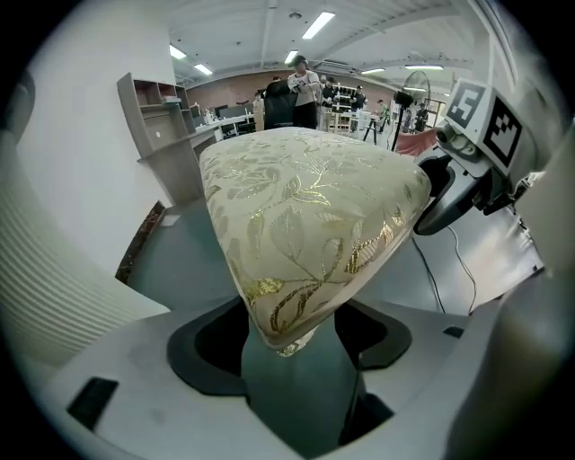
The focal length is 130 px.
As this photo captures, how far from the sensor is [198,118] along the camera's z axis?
2.267m

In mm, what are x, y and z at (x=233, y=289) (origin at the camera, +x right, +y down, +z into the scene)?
(-206, 222, 451)

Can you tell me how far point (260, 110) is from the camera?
7.860 feet

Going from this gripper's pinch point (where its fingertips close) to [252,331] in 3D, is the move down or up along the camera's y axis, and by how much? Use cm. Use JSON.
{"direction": "down", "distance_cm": 27.0}

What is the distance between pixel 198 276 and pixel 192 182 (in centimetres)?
75.3

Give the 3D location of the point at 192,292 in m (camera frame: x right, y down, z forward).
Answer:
(-0.377, 0.248, 0.435)

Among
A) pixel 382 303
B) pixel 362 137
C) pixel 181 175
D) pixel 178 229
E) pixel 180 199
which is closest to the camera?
pixel 382 303

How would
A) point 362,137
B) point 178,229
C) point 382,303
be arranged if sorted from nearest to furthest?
point 382,303, point 178,229, point 362,137

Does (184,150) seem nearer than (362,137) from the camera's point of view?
Yes

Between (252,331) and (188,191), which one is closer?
(252,331)

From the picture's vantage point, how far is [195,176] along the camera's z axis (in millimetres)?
840

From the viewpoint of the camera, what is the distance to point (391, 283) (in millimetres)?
406

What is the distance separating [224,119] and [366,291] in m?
3.850

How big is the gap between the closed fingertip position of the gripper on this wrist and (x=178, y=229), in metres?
0.876

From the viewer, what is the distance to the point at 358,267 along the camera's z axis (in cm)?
6.7

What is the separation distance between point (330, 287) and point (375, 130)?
4.521m

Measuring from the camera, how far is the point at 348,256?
66 millimetres

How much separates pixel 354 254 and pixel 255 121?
3.564 metres

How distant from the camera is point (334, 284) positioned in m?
0.063

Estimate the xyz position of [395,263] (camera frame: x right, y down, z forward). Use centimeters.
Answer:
(42.1, 13.9, 45.3)

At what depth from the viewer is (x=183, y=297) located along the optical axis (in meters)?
0.417

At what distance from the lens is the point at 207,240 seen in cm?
61.3

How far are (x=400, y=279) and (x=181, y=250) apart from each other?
96.8 cm

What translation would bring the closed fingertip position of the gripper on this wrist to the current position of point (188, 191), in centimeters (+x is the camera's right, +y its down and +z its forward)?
(-80.9, -34.6, 80.0)

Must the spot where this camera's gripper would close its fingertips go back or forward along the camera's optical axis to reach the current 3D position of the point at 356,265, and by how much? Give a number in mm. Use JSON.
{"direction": "back", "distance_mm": 44}

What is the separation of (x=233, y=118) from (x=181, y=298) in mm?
3578

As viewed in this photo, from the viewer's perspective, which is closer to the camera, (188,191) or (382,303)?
(382,303)
